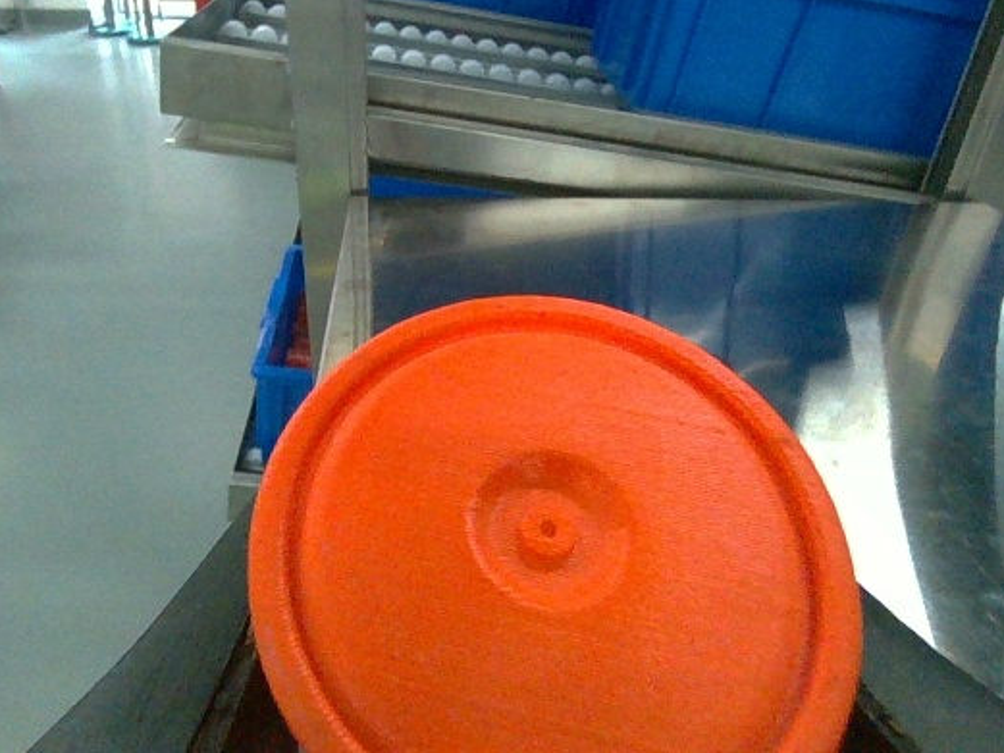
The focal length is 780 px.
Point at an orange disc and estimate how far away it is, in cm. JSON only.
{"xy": [540, 532], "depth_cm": 6.5}
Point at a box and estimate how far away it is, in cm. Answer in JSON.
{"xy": [284, 388], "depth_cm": 96.8}
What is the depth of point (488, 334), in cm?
7.0
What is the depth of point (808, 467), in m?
0.066
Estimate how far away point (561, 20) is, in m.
1.227
